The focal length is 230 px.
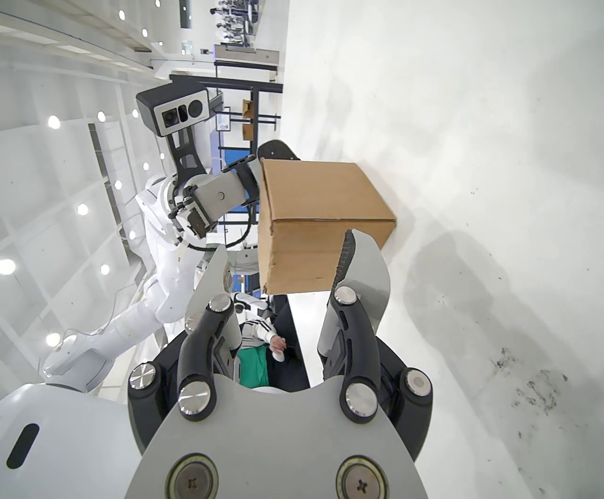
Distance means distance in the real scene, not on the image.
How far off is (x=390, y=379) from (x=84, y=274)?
499.9cm

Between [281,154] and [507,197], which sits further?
[281,154]

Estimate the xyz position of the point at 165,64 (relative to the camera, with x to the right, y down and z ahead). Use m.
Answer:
(-2.591, -4.009, 4.779)

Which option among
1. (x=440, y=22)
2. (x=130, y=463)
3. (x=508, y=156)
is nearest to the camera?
(x=508, y=156)

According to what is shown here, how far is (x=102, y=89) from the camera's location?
3992mm

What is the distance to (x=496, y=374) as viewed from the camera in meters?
0.08

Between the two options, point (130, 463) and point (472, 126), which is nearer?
point (472, 126)

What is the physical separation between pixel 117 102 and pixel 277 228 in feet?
19.93

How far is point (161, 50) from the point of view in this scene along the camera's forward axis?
183.58 inches

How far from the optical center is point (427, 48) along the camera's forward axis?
0.11 m

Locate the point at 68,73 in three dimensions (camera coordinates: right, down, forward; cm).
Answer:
(-340.7, -276.7, 331.9)

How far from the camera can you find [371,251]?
9.8 cm

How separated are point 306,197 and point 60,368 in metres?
0.67

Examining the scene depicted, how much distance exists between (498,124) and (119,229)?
18.288ft

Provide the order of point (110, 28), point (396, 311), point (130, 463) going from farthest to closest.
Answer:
point (110, 28) → point (130, 463) → point (396, 311)

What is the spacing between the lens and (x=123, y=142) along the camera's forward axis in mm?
4546

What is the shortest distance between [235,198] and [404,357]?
215mm

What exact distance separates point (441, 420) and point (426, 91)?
171 millimetres

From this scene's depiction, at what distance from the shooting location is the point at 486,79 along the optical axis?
0.259 ft

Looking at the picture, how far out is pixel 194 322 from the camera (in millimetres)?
83

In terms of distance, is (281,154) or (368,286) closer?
(368,286)

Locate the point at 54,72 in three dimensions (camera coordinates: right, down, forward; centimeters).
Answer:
(-344.4, -264.8, 310.6)

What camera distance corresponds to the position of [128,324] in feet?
1.69
